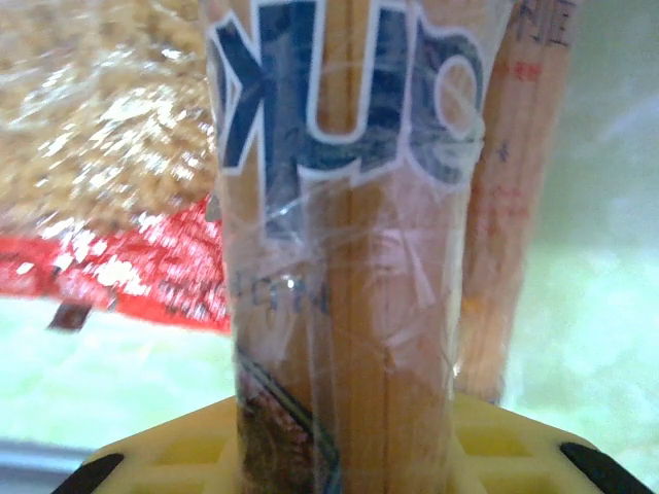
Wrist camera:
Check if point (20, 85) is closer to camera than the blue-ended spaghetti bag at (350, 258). nope
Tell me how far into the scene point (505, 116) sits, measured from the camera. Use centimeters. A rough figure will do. 10cm
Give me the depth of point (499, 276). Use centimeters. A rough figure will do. 12cm
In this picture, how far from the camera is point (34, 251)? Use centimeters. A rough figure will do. 13cm
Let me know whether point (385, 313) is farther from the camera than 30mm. yep
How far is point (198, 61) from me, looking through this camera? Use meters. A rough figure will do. 0.11m
